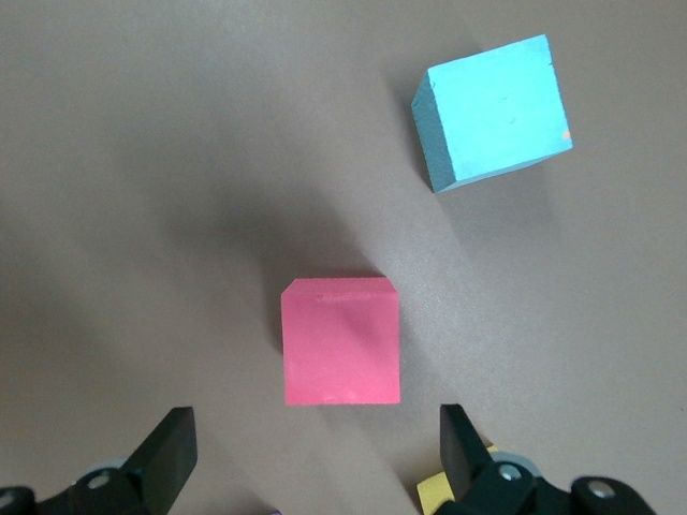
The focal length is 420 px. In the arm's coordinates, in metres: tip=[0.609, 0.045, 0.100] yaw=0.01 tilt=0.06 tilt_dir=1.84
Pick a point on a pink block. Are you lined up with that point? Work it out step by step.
Pink block: at (339, 322)
Where the gripper would land: (325, 371)
Offset right in the picture ≈ 0.007 m
Offset up in the picture ≈ 0.025 m
Picture right, in the arm's axes = (cos(yaw), sin(yaw)) = (cos(0.01), sin(0.01)) = (1.000, 0.010)
Picture up, in the arm's axes = (-sin(yaw), cos(yaw)) = (-0.010, 1.000)
Move = offset right * picture right + offset up * picture up = 0.007 * (1.000, 0.010) + 0.025 * (-0.010, 1.000) = (0.007, 0.025) m
Target = tip + move = (0.609, 0.045) + (0.007, 0.025) = (0.616, 0.070) m
Length of the move = sqrt(0.007^2 + 0.025^2) = 0.026 m
Lined up (within 0.02 m)? 0.026 >= 0.02, so no
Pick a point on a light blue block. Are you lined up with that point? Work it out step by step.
Light blue block: at (487, 107)
Where the gripper would land: (325, 371)
Offset right in the picture ≈ 0.082 m
Offset up in the picture ≈ 0.131 m
Picture right, in the arm's axes = (cos(yaw), sin(yaw)) = (cos(0.01), sin(0.01)) = (1.000, 0.010)
Picture up, in the arm's axes = (-sin(yaw), cos(yaw)) = (-0.010, 1.000)
Move = offset right * picture right + offset up * picture up = 0.082 * (1.000, 0.010) + 0.131 * (-0.010, 1.000) = (0.081, 0.132) m
Target = tip + move = (0.609, 0.045) + (0.081, 0.132) = (0.690, 0.177) m
Length of the move = sqrt(0.081^2 + 0.132^2) = 0.155 m
Lined up (within 0.02 m)? 0.155 >= 0.02, so no
